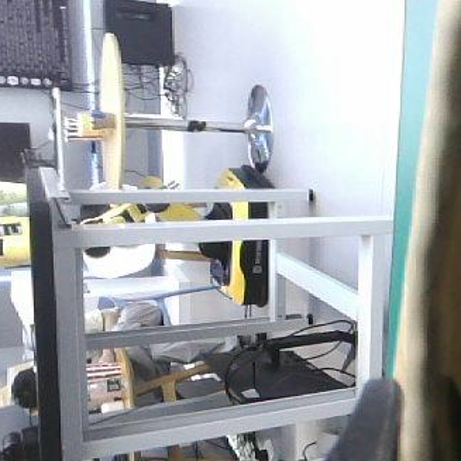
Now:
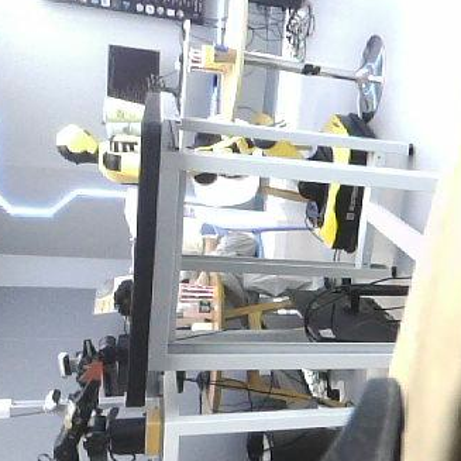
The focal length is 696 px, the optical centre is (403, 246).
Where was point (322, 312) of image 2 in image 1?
[242, 372]
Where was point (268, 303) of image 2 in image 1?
[181, 371]
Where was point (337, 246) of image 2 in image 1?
[248, 301]
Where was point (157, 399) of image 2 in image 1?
out of view
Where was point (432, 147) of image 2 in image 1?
[331, 190]
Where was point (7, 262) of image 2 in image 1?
out of view
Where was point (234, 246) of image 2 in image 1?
[137, 316]
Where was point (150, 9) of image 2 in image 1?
[13, 80]
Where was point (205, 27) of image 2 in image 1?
[75, 93]
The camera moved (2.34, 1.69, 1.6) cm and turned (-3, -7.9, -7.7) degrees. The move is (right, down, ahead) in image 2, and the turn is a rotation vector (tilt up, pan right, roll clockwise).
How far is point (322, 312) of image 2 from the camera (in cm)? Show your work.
Match in image 1: (242, 372)
Lens distortion: small
Corrected for the turn = (242, 372) rotated by (3, 7.9, 7.7) degrees = (329, 317)
Parallax in x = 329 - 322 = 7 px, too small to triangulate
Estimated depth ≈ 256.7 cm
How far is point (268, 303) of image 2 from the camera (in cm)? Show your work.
Match in image 1: (181, 371)
Lens distortion: small
Corrected for the turn = (181, 371) rotated by (3, 7.9, 7.7) degrees = (272, 307)
Parallax in x = 272 - 268 = 4 px, too small to triangulate
Estimated depth ≈ 352.6 cm
